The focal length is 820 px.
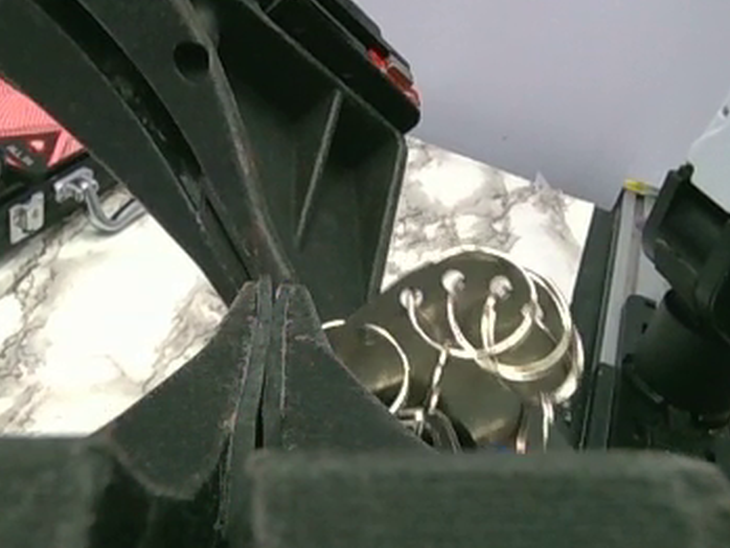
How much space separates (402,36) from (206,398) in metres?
0.73

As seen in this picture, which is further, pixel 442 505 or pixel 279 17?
pixel 279 17

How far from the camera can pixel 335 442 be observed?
83 millimetres

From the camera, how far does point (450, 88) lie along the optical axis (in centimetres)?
79.1

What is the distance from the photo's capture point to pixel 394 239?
61.5 cm

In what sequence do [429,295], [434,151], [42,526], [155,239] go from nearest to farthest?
1. [42,526]
2. [429,295]
3. [155,239]
4. [434,151]

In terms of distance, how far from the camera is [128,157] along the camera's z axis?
18.1cm

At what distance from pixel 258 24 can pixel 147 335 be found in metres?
0.31

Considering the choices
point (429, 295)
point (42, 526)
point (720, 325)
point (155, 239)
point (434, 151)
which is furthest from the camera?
point (434, 151)

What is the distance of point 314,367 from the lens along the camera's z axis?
10.5 centimetres

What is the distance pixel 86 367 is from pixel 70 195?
13.2cm

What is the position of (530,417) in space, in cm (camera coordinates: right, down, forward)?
(3.0, 2.6, 15.7)

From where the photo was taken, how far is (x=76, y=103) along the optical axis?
18.0cm

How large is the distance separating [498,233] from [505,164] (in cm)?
17.3

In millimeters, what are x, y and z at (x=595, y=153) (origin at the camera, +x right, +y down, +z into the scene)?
(218, -115, 787)

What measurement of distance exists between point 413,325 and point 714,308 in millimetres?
344

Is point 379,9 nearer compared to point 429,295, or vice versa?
point 429,295

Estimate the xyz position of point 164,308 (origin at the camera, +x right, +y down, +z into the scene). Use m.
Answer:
(-0.120, 0.020, 0.485)

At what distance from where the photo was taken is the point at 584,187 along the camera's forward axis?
805 mm

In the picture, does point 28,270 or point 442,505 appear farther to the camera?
point 28,270

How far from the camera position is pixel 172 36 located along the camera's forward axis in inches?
6.64

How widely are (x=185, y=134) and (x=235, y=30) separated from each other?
2.9cm

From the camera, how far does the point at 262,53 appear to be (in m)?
0.19
